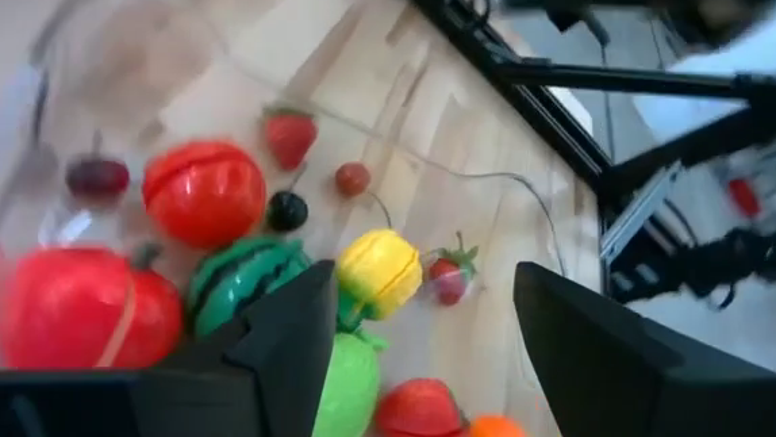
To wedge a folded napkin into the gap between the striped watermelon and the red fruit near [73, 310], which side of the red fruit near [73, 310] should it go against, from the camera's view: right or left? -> right
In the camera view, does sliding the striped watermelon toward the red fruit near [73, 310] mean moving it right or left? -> left
